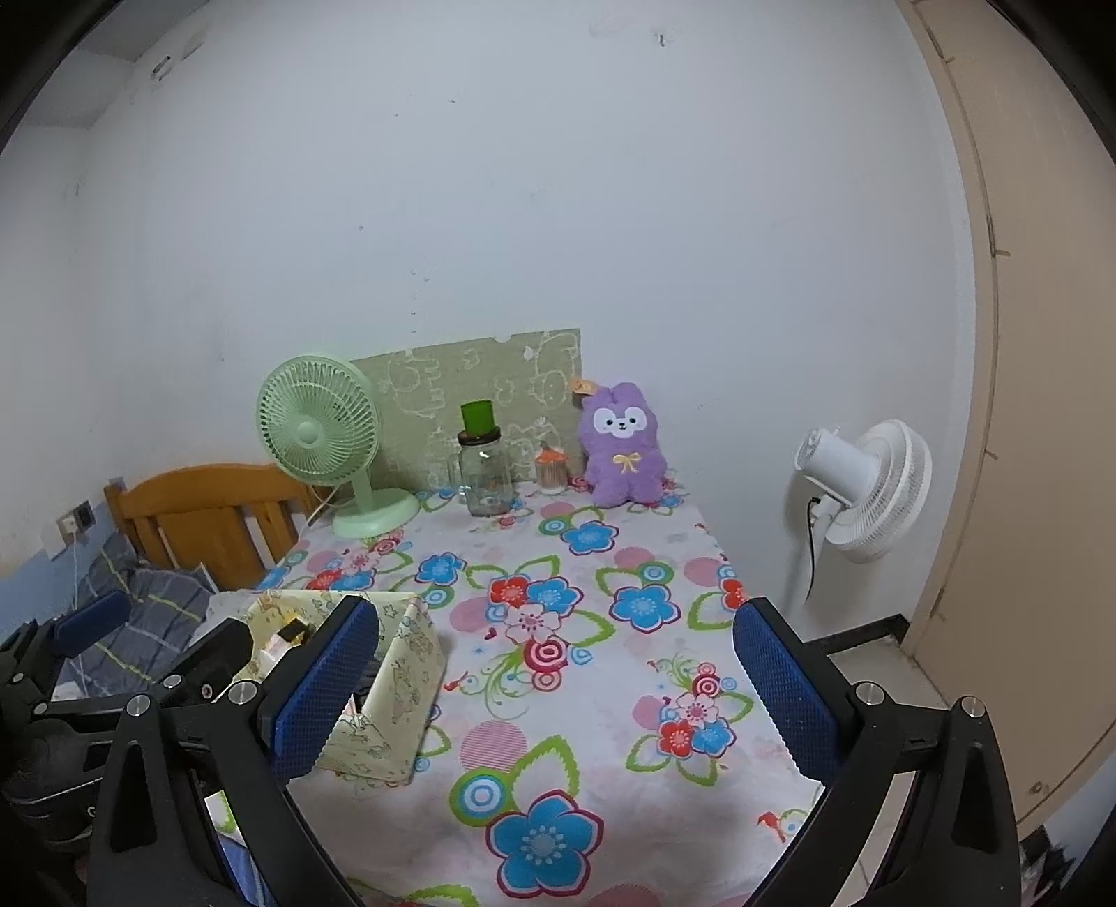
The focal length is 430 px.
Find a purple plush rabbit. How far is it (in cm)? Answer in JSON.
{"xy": [622, 444], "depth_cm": 69.4}
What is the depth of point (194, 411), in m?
0.770
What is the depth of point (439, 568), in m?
0.584
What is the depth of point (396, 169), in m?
0.606
